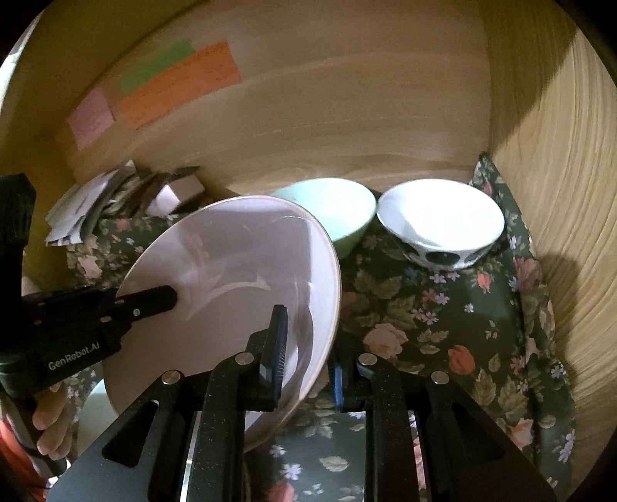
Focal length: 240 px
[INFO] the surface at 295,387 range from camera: 7.6 cm
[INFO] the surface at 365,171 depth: 30.3 cm
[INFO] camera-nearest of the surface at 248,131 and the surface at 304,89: The surface at 304,89
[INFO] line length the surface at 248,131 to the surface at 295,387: 30.1 cm
